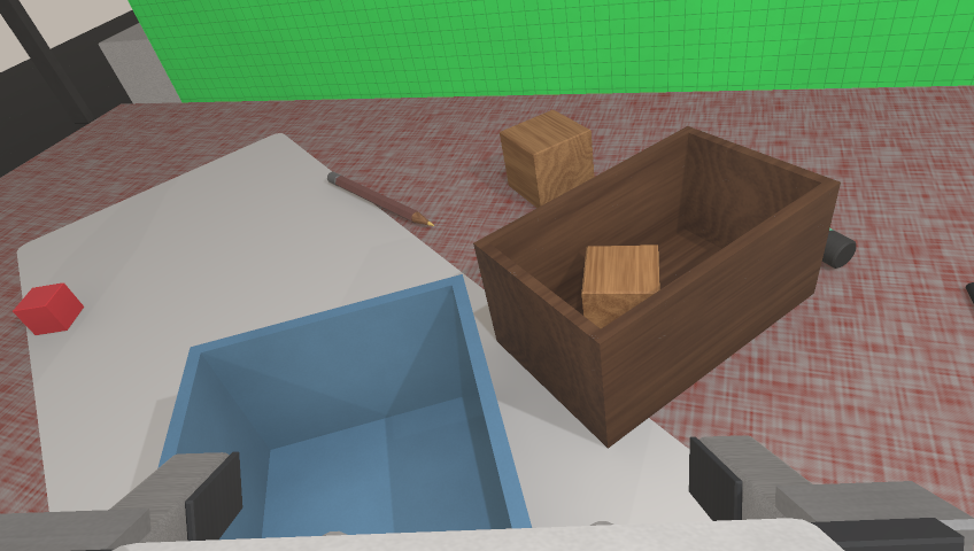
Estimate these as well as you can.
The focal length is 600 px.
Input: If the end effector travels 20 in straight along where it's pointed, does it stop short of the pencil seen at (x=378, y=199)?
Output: Nope.
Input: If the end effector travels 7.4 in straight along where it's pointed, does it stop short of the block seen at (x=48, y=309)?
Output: Yep.
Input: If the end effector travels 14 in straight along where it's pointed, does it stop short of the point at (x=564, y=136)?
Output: Nope.
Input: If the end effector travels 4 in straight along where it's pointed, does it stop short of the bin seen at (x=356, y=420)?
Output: Yep.
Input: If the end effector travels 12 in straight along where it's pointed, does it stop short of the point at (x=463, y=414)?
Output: Nope.
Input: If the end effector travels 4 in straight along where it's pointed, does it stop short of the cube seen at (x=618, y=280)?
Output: Yep.
